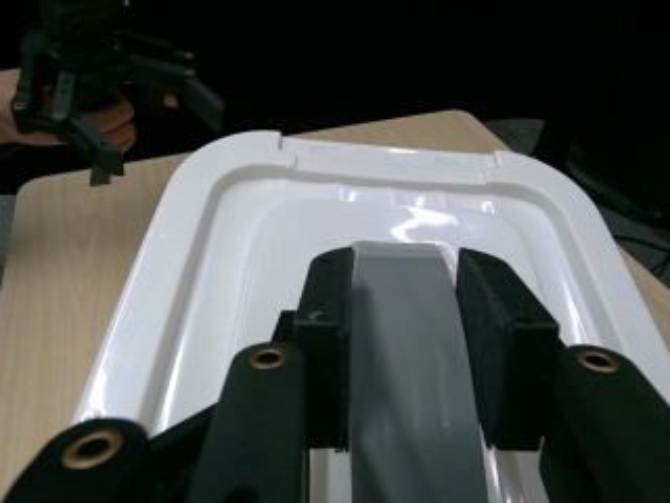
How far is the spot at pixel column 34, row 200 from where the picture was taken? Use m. 0.518 metres
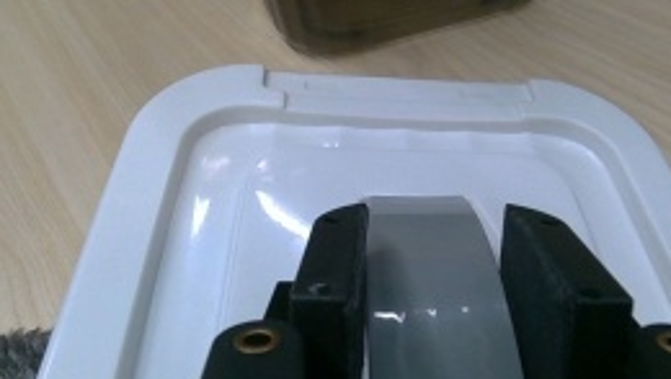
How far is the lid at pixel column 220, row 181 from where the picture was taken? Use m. 0.160 metres
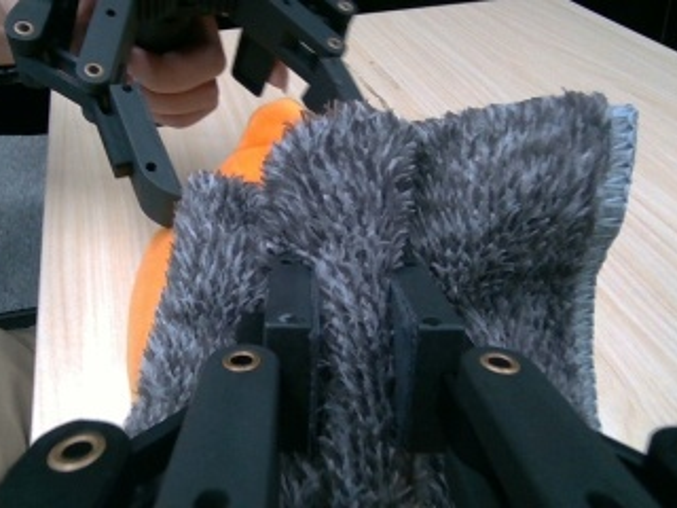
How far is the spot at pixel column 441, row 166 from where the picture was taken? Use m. 0.087 metres
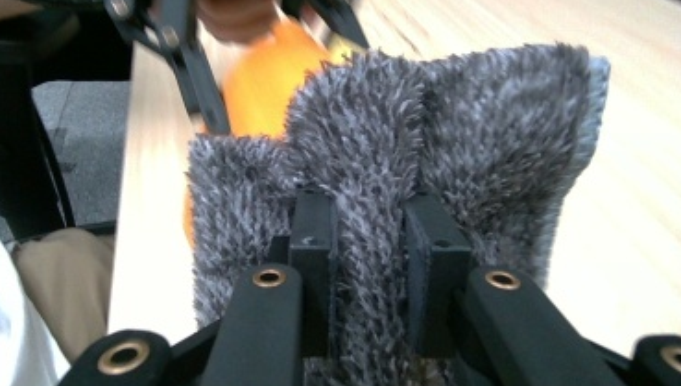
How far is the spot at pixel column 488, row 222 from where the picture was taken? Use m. 0.100 metres
